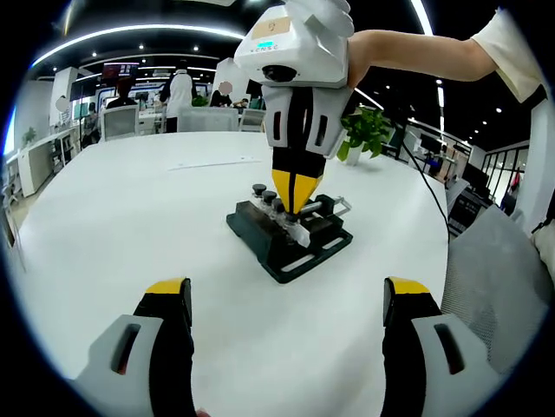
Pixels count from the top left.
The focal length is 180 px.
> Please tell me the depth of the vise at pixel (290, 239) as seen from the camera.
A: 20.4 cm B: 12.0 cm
A: 20.4 cm
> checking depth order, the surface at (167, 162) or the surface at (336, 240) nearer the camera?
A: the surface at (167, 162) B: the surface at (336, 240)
B: the surface at (336, 240)
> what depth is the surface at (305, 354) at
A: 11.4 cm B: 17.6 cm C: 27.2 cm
A: 11.4 cm
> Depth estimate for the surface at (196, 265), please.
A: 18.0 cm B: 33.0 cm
A: 18.0 cm
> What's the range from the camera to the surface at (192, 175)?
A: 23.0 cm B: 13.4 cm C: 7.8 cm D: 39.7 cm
D: 39.7 cm
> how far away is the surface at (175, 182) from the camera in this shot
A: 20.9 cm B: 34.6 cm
B: 34.6 cm
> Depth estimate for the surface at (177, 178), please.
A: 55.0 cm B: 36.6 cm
B: 36.6 cm
